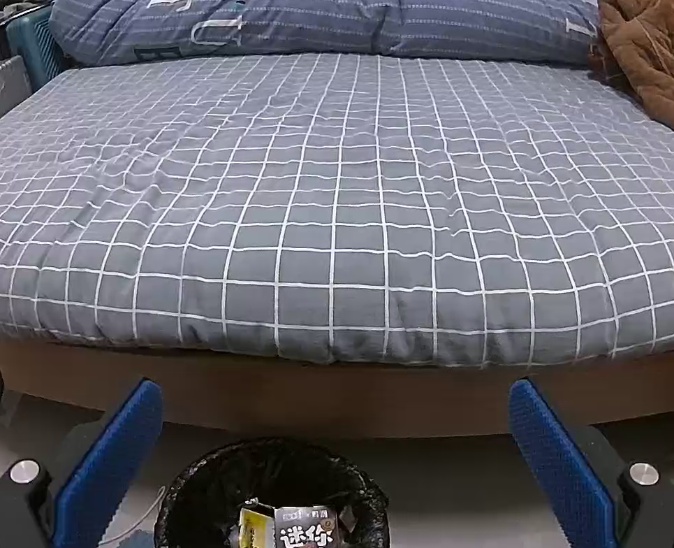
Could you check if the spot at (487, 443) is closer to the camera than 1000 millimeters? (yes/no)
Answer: yes
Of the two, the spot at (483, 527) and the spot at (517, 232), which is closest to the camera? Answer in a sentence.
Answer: The spot at (517, 232) is closer.
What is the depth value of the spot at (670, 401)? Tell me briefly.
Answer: Looks like 491 millimeters.
